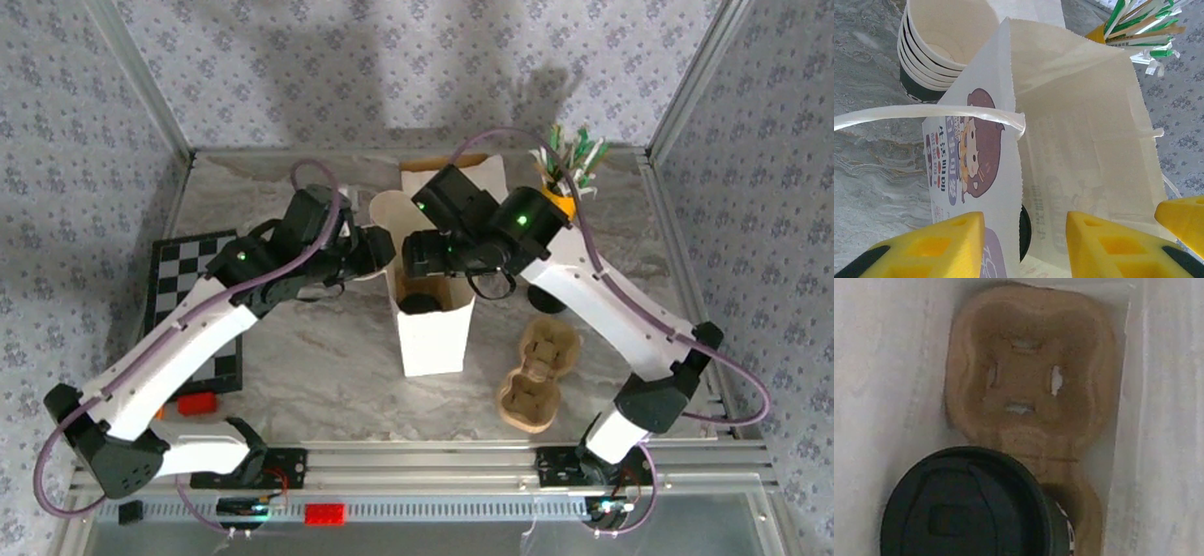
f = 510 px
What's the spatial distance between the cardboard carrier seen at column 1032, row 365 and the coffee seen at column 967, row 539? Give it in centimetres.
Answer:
16.9 cm.
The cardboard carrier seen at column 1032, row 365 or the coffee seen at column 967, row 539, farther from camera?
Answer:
The cardboard carrier.
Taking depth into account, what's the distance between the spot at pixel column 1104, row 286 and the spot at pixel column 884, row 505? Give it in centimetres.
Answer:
17.8 cm.
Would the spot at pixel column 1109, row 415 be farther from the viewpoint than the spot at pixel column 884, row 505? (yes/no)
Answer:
Yes.
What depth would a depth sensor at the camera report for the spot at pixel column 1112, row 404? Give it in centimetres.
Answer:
33.5 cm.
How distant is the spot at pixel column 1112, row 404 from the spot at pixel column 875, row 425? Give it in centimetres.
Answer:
16.7 cm.
